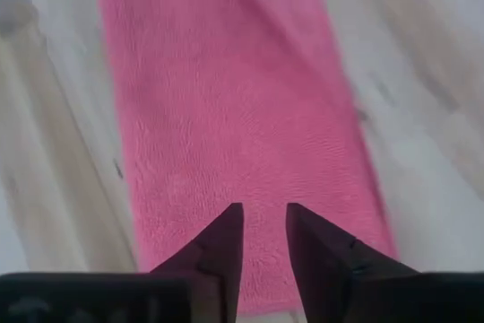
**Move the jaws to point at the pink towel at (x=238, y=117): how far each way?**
0.3 in to the left, then 0.6 in up

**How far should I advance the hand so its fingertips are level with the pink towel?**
3.9 in

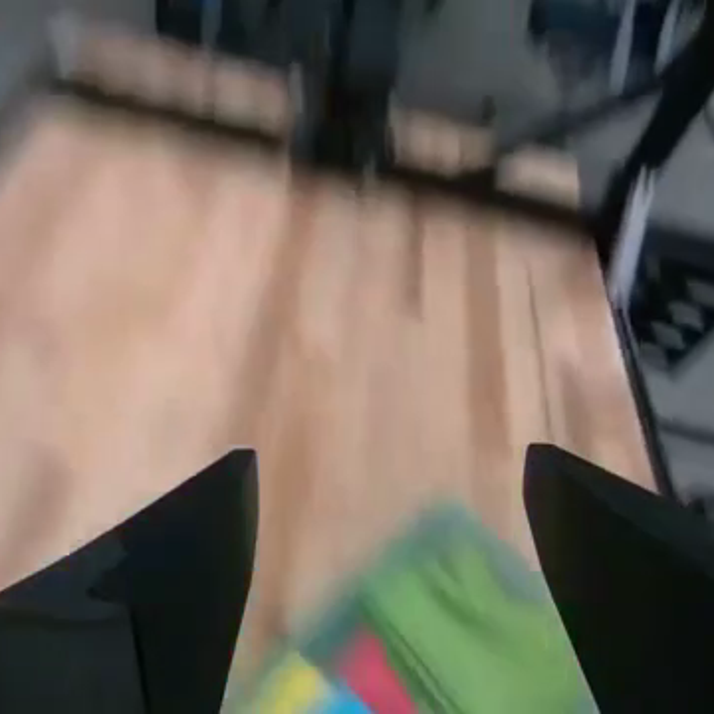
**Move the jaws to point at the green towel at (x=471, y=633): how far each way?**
3.1 in to the right, then 9.6 in down

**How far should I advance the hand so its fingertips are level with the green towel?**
9.0 in

